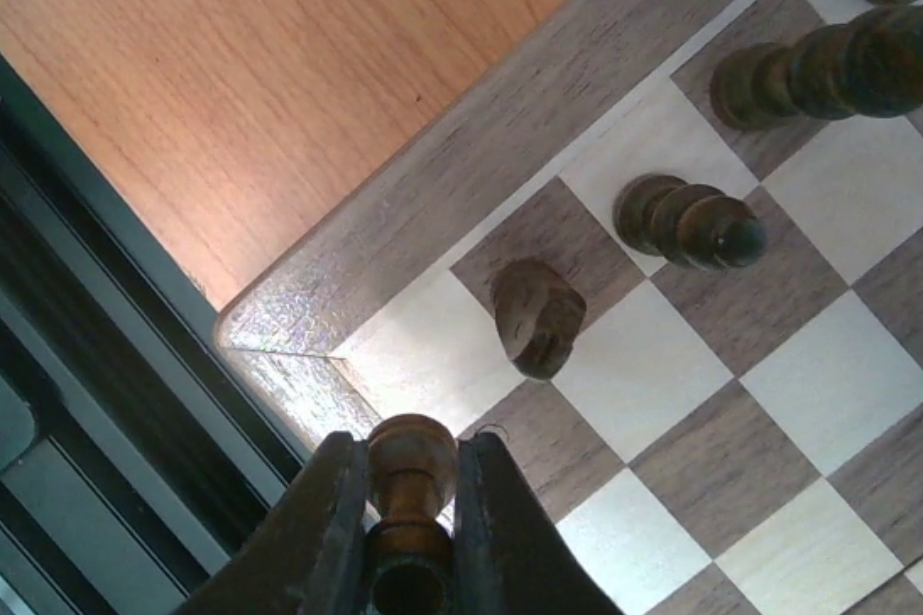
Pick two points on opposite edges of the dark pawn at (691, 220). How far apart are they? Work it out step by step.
Actual span ≈ 1.4 cm
Opposite edges: (680, 263), (701, 185)
Span in pixels = √((701 - 680)² + (263 - 185)²) = 81 px
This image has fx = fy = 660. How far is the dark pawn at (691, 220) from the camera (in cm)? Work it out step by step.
Depth = focal length · actual span / span in pixels = 660 · 1.4 / 81 = 11.4 cm
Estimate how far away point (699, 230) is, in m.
0.104
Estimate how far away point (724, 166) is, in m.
0.139
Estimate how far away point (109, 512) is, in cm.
18.4
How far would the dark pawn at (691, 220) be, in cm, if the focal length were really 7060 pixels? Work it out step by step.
Depth = focal length · actual span / span in pixels = 7060 · 1.4 / 81 = 122.0 cm
